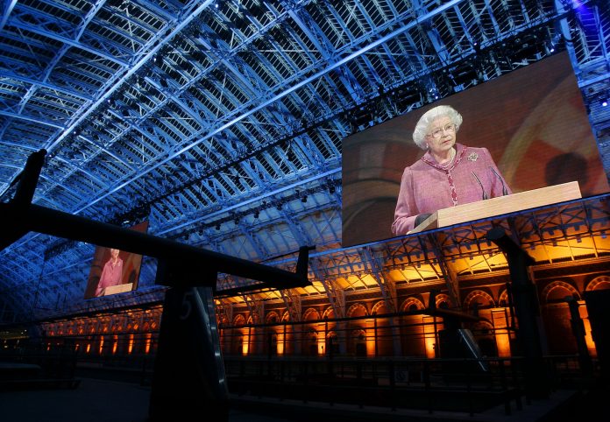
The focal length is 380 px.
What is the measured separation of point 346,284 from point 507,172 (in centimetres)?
1724

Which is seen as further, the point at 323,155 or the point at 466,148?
the point at 323,155

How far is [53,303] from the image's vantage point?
52.3 meters

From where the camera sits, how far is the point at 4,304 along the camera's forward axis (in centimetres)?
5762

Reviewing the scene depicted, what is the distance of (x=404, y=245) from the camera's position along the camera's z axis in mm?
22719

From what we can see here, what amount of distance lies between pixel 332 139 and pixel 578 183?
42.4 ft

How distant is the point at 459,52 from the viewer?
16281 millimetres

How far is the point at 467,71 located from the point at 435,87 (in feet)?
4.56

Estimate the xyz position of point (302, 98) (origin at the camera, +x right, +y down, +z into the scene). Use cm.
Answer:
(-12, -612, 2038)

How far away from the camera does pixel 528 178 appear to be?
38.6ft

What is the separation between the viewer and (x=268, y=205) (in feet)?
82.6

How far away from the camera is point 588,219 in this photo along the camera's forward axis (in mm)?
17875

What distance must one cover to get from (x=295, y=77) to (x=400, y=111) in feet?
17.9

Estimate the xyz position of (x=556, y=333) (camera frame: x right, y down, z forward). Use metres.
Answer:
(13.11, 6.38, 19.58)

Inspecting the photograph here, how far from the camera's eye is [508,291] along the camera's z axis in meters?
7.80

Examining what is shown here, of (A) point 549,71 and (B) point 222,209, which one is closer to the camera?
(A) point 549,71

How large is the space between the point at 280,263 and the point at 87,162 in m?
16.2

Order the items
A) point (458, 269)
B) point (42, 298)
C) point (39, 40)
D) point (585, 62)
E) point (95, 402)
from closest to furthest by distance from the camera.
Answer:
point (95, 402)
point (585, 62)
point (39, 40)
point (458, 269)
point (42, 298)

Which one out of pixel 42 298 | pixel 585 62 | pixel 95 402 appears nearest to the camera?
pixel 95 402

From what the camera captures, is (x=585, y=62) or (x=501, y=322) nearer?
(x=585, y=62)

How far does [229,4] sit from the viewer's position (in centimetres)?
1653

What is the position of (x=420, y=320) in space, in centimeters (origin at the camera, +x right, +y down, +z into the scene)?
(723, 690, 2353)

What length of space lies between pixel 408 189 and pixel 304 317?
18.3 meters
